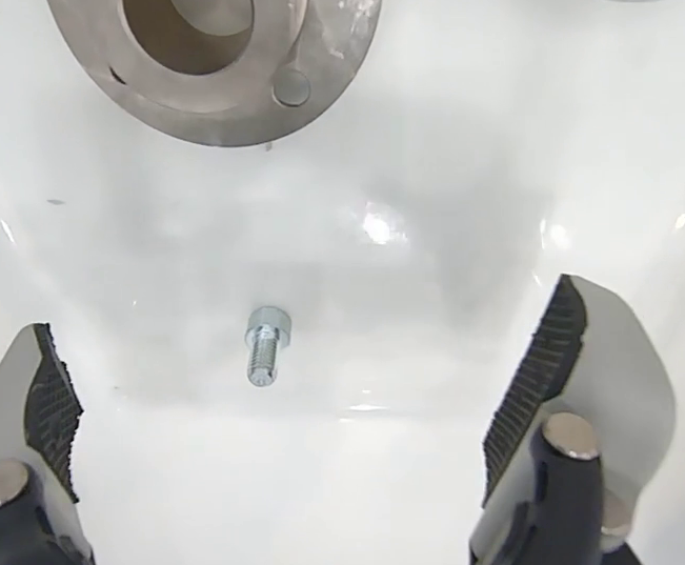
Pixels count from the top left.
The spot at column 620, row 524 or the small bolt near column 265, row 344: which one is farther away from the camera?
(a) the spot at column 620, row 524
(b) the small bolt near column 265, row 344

(b)

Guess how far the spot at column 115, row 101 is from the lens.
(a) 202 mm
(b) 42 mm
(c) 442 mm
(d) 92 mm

(d)

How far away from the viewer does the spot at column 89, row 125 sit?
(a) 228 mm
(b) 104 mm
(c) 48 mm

(b)

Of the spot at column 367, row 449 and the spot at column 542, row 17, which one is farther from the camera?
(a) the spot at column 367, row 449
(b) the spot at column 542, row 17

(a)

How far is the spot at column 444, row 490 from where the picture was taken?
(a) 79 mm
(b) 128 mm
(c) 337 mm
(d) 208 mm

(d)

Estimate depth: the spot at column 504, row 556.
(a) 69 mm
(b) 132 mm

(a)

